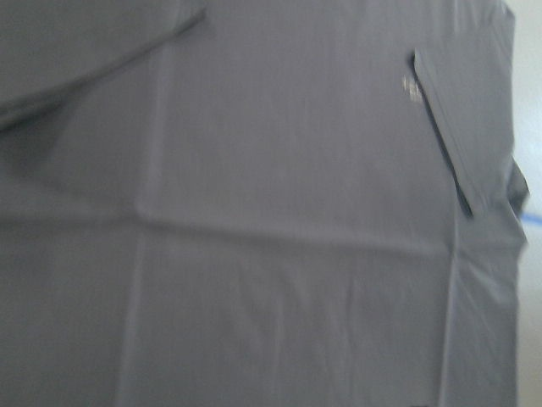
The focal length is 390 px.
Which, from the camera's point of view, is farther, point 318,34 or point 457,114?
point 457,114

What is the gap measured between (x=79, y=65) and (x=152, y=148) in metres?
0.065

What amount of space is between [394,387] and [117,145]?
11.31 inches

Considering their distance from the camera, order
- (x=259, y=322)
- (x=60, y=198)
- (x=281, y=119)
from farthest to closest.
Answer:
(x=281, y=119)
(x=259, y=322)
(x=60, y=198)

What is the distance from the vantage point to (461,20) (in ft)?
1.369

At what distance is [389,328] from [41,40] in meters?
0.326

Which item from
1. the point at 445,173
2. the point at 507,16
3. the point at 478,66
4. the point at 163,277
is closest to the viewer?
the point at 163,277

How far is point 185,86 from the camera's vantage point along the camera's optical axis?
0.269 metres

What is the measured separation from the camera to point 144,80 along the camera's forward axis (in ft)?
0.841

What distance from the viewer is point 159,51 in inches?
10.34

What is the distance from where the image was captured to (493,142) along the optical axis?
0.422 metres

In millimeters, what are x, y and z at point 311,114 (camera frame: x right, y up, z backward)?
(32, 74, -316)

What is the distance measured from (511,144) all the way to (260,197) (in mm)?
320

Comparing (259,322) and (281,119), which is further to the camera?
(281,119)

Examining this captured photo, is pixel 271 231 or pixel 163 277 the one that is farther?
pixel 271 231

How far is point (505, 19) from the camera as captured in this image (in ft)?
1.500

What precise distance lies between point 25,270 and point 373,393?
26.8cm

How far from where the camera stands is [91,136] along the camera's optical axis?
0.784 feet

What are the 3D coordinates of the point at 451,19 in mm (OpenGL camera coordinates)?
(189, 195, -411)

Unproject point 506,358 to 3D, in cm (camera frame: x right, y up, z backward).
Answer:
(24.1, -15.6, -40.2)

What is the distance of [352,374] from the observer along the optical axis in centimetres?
31.2

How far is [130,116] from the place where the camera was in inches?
9.86

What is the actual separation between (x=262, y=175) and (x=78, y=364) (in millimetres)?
167
